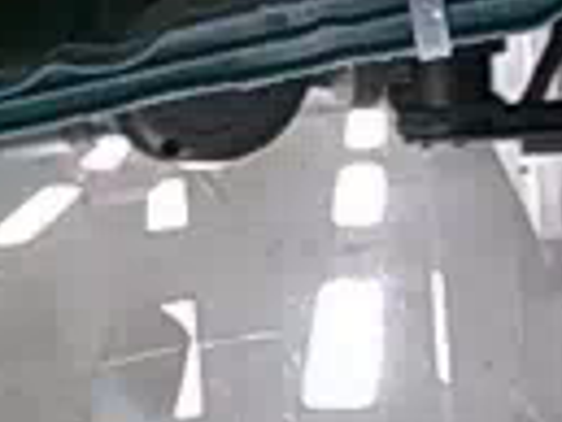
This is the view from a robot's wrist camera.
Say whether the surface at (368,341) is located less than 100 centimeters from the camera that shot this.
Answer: yep
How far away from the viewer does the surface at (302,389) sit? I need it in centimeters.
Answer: 69.2 centimeters
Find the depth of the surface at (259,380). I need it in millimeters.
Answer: 690 millimeters
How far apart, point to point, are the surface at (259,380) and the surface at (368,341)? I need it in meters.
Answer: 0.083 meters
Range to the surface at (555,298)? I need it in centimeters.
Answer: 67.5 centimeters
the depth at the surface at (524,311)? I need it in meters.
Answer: 0.679 meters
